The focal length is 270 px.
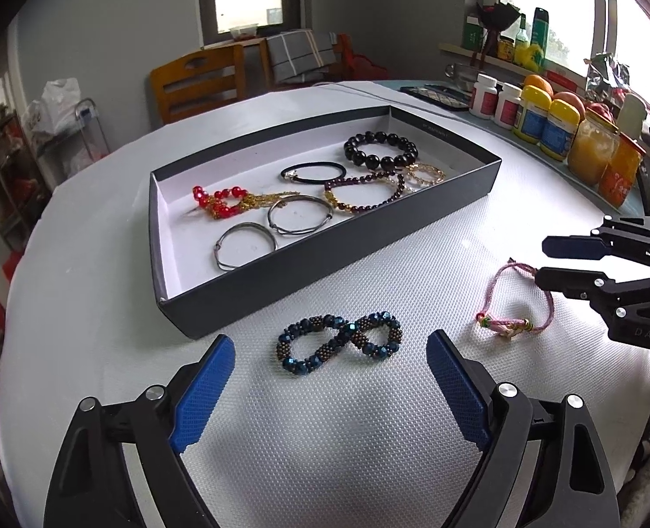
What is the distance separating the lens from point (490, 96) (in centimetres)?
37.5

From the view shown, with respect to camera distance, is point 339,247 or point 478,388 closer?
point 478,388

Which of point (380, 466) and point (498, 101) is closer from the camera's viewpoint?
point (380, 466)

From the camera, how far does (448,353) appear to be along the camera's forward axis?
0.09 metres

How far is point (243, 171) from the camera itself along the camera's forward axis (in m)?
0.26

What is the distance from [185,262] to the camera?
0.598 feet

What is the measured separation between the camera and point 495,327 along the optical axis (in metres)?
0.13

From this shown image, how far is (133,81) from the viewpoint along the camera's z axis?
0.73 meters

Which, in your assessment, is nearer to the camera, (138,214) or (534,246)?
(534,246)

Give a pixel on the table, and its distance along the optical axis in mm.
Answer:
[331,448], 105 mm

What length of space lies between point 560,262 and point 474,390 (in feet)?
0.65

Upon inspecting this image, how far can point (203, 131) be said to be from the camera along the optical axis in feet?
1.24

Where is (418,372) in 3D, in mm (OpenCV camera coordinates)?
(49, 57, 127)

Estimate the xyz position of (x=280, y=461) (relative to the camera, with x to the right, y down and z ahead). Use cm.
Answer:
(-2.1, 9.3, 10.0)

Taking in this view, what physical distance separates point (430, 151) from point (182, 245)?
27.9 cm

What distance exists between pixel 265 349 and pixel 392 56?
4.494ft

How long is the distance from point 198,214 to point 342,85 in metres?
0.47

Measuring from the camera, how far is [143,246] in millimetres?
200
